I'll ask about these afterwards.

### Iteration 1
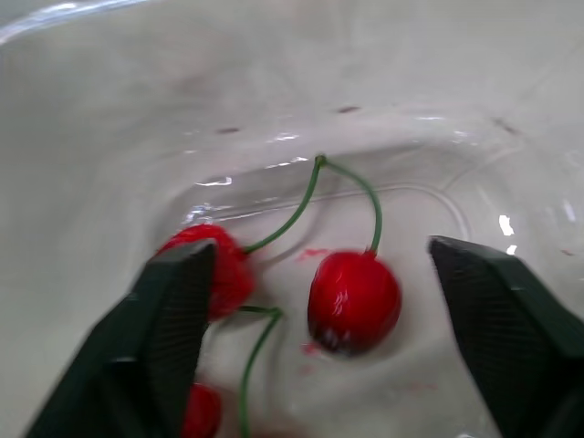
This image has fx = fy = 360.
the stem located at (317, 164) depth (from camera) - 12 centimeters
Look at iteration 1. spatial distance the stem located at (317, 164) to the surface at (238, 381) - 8 centimeters

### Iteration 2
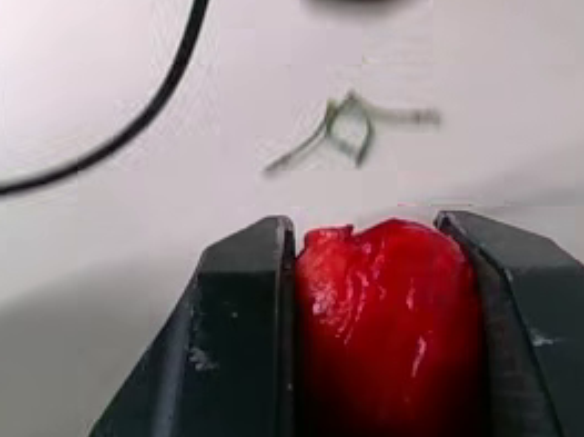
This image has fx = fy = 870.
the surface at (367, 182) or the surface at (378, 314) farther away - the surface at (367, 182)
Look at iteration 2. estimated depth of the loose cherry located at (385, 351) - 8 centimeters
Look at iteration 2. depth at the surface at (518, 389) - 7 centimeters
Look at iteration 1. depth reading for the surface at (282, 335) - 12 centimeters
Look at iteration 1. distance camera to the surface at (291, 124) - 13 centimeters
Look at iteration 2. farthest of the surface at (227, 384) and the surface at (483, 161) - the surface at (483, 161)
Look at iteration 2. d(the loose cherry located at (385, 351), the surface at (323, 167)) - 31 centimeters
